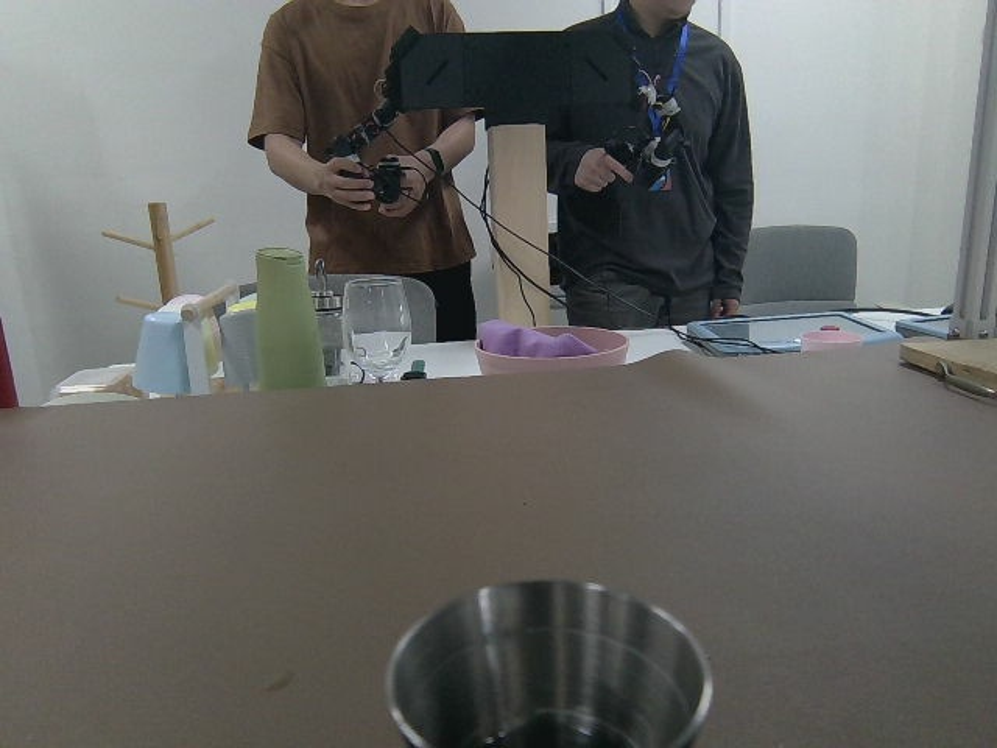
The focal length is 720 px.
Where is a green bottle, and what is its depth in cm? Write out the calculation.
Pixel: (288, 349)
Edge pixels: (258, 319), (315, 316)
Size in pixels = sqrt((315 - 258)**2 + (319 - 316)**2) = 57 px
True size ~ 5.8 cm
Distance from the camera = focal length * true size / size in pixels = 720 * 5.8 / 57 = 73.3 cm
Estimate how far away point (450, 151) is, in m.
1.670
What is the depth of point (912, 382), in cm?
65.2
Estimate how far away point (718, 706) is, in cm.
26.2
